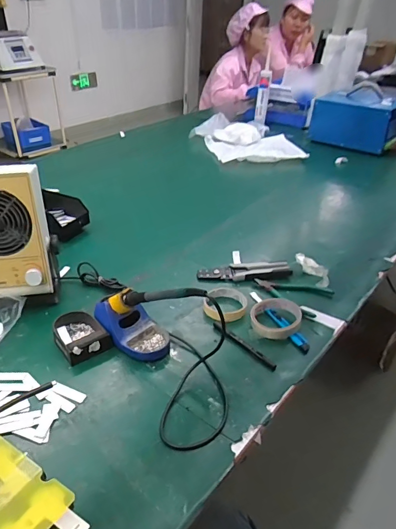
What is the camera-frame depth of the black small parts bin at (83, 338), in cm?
67.4
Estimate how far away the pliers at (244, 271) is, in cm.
83.7
